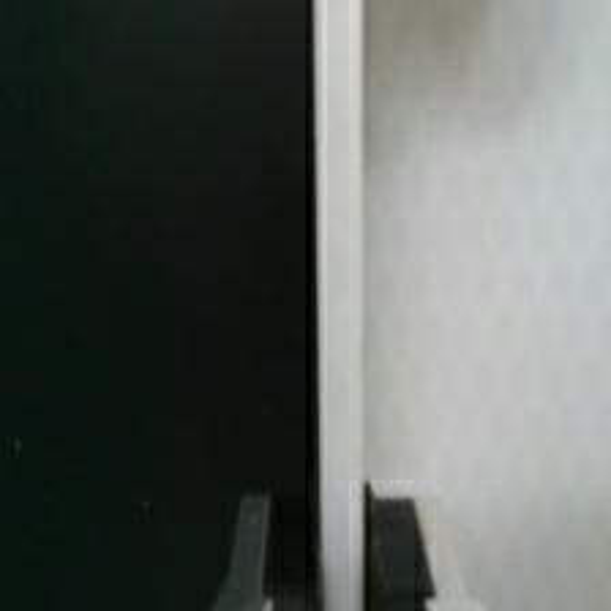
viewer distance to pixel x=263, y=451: 10.1 centimetres
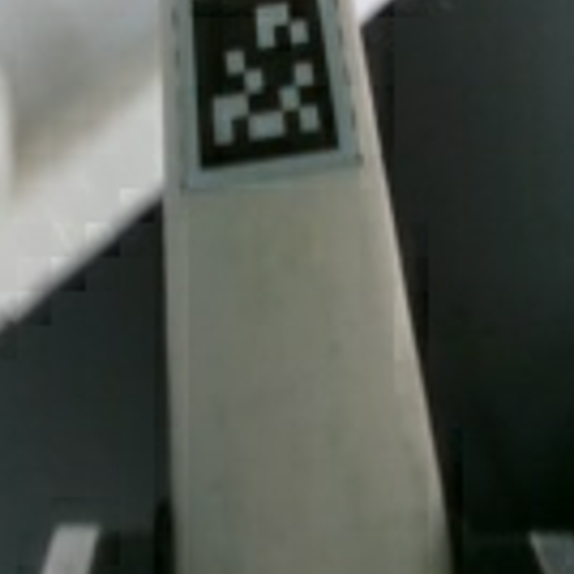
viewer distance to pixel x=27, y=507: 40.0 centimetres
